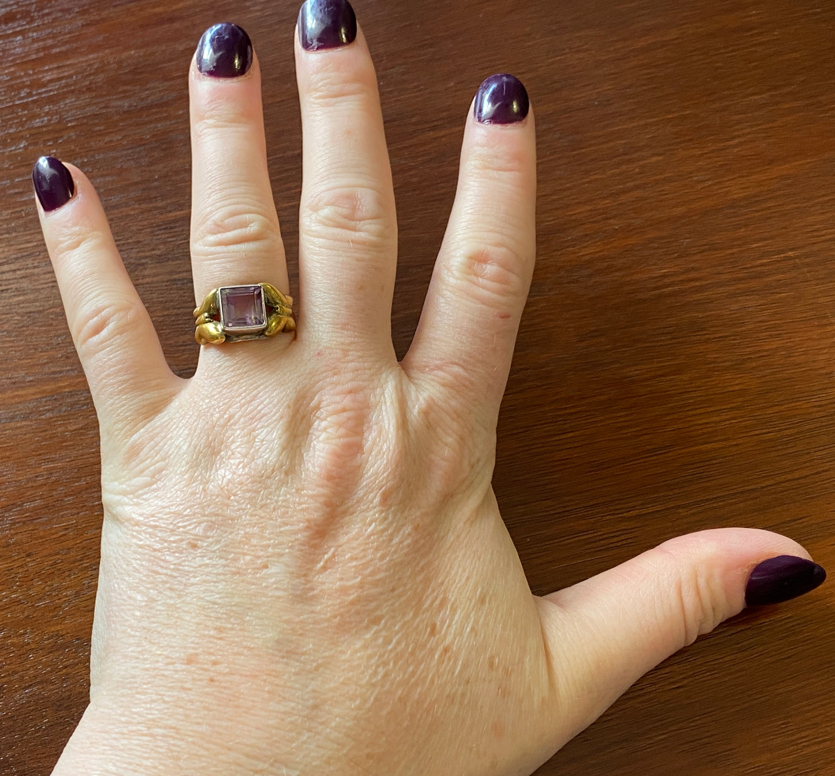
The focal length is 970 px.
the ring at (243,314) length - 2.1 cm
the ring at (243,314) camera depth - 20.7 cm
